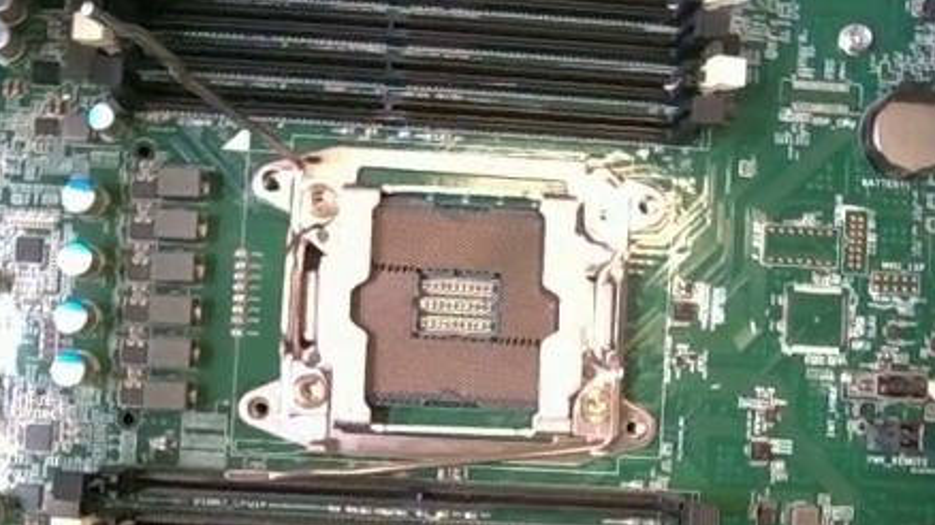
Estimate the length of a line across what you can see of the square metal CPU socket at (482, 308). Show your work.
Real size ≈ 8.2 cm
Edge pixels: (284, 297), (619, 317)
Apparent size = √((619 - 284)² + (317 - 297)²) = 336 px
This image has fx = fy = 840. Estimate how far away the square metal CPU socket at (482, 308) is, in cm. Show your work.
Depth = focal length · real size / apparent size = 840 · 8.2 / 336 = 20.5 cm
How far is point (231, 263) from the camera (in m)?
0.21
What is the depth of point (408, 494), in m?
0.21
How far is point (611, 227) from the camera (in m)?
0.21
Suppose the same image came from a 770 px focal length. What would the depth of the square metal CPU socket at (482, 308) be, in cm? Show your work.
Depth = focal length · real size / apparent size = 770 · 8.2 / 336 = 18.8 cm
